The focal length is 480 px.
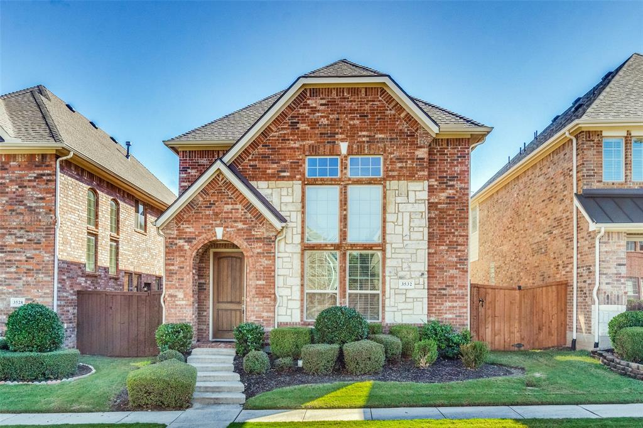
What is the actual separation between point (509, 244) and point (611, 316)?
22.3 feet

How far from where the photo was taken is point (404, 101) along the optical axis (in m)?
12.6

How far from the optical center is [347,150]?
12781 mm

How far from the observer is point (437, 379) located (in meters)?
10.1

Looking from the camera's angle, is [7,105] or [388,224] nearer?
[388,224]

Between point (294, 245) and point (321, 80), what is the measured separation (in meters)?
4.37

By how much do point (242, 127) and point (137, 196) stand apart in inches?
256

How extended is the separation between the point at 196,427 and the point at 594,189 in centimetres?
1151

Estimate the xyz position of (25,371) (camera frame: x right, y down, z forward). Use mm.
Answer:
(-6437, 3433, 10539)

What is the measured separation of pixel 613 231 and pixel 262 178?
30.0 feet

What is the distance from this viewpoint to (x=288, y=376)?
10.4 metres

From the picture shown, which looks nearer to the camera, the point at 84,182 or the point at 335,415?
the point at 335,415

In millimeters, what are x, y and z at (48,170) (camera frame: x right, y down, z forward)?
(-7355, -1174, 13039)

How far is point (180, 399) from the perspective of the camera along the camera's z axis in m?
8.84

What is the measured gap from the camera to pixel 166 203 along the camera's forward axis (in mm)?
21094

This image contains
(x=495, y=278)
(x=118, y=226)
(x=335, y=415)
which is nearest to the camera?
(x=335, y=415)

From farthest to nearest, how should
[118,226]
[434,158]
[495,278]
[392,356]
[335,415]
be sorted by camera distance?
[495,278]
[118,226]
[434,158]
[392,356]
[335,415]

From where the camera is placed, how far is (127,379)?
916cm

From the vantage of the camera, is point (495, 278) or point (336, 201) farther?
point (495, 278)

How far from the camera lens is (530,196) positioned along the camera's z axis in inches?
662

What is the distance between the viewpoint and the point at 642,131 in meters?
13.1

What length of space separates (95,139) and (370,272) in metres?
11.6

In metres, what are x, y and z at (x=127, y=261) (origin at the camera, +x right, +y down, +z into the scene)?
(-7.06, 1.73, 17.66)
